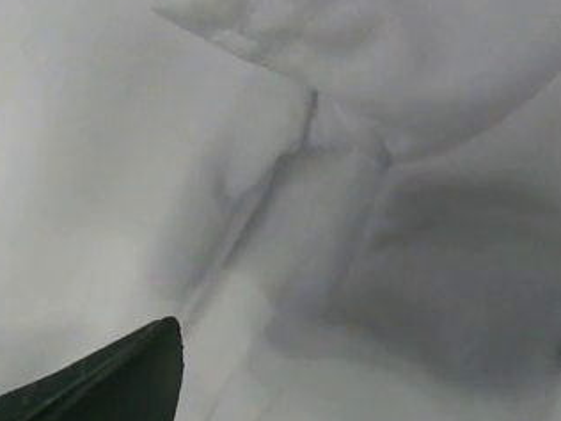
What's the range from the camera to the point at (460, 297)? around 14.6 centimeters
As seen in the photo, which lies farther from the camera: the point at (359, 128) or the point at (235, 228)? the point at (235, 228)
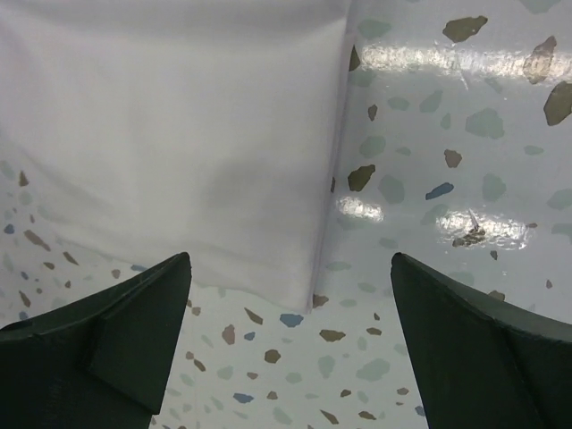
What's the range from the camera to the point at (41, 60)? around 25.6 centimeters
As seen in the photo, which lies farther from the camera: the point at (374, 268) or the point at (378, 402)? the point at (378, 402)
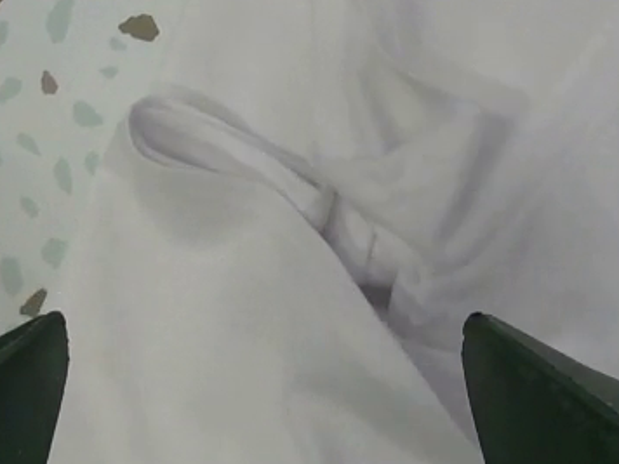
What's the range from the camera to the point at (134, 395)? around 29.5 centimeters
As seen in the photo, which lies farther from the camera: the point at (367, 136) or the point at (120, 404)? the point at (120, 404)
